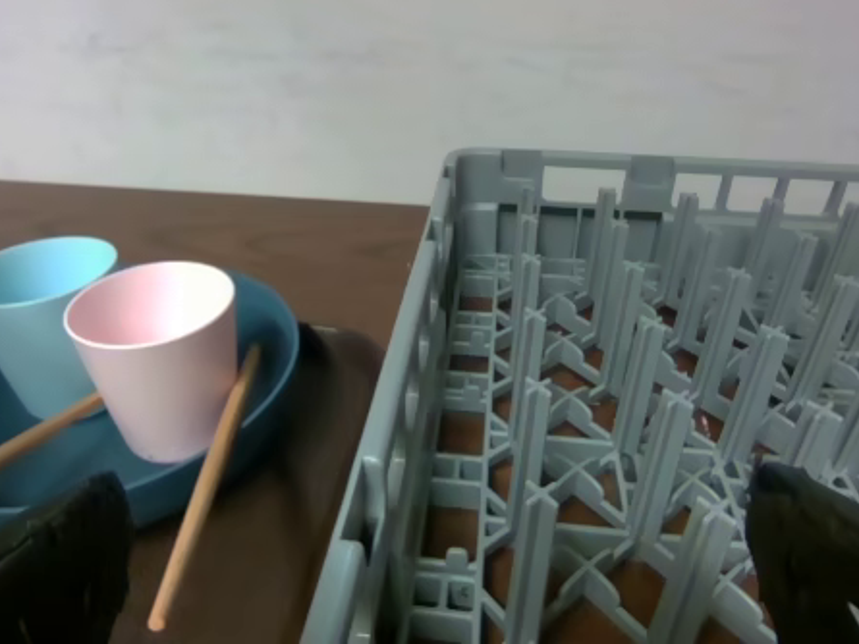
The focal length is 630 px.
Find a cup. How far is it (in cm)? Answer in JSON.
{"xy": [153, 317], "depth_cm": 32.8}
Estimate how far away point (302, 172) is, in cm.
62.9
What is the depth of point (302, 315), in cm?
45.3
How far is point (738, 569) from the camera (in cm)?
26.0
